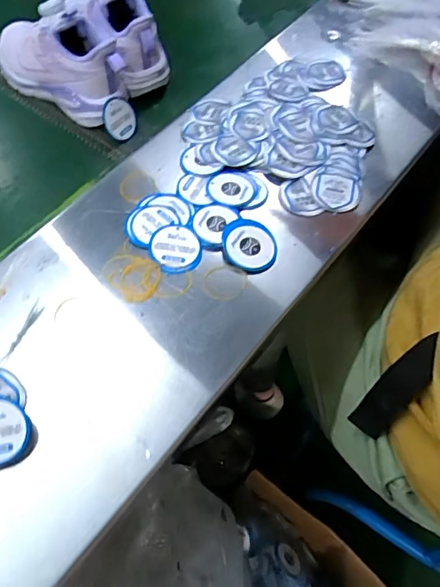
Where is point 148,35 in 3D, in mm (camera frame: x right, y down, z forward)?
(-91, -291, 533)

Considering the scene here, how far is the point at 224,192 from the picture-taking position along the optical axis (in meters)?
0.479

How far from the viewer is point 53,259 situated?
1.399 feet

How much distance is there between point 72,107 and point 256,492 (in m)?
0.626

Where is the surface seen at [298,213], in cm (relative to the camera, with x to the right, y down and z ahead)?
(6.7, -7.7, 48.2)

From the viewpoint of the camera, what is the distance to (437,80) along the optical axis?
58.5cm

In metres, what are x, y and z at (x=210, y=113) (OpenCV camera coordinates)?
(-0.022, -0.203, 0.543)

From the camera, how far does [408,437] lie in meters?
0.468

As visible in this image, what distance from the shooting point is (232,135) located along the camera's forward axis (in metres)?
0.519

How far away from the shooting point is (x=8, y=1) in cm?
89.8

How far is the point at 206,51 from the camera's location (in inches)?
26.96

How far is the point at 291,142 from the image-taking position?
513mm

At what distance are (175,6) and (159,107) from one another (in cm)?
25.3

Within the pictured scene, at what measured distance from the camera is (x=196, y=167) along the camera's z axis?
49.6 cm
